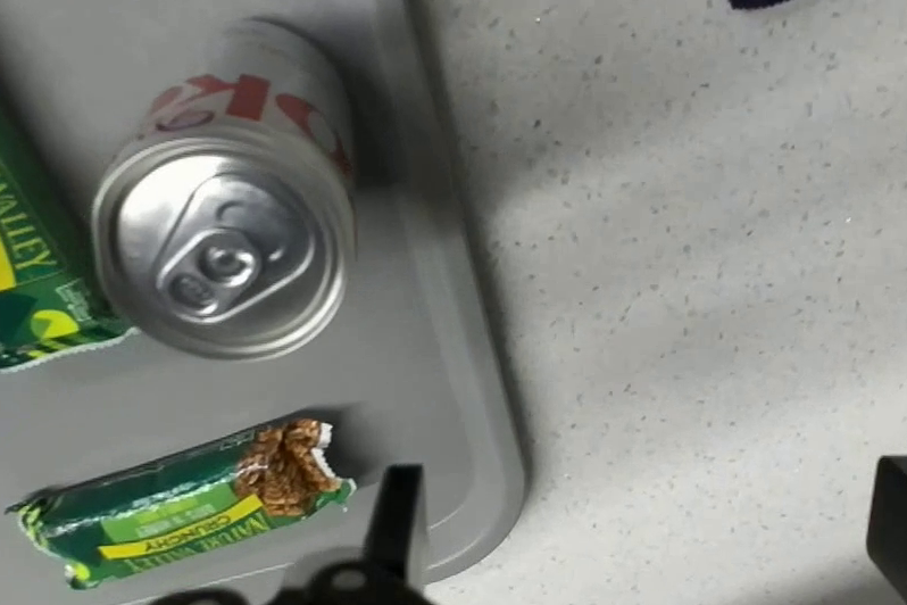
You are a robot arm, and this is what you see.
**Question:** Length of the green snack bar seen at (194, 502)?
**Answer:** 120 mm.

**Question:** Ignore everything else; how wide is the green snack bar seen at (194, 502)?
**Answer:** 42 mm.

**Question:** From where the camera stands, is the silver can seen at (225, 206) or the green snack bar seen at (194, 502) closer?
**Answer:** The silver can.

